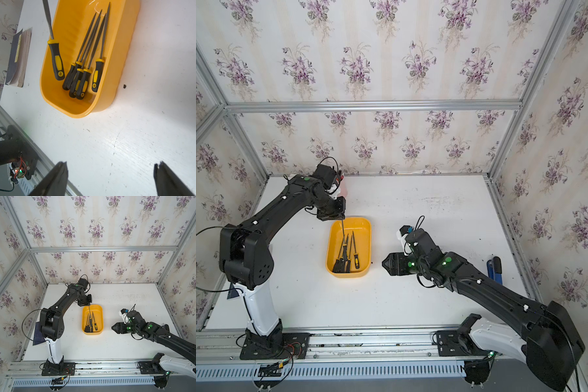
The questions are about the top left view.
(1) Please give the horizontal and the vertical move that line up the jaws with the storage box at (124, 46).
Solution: For the TCP to aim directly at the storage box at (124, 46), the required in-plane correction is 2.6 cm to the right and 5.9 cm up.
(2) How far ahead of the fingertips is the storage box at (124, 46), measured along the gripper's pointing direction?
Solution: Along the gripper's pointing direction, the storage box at (124, 46) lies ahead of the fingertips by 16.3 cm.
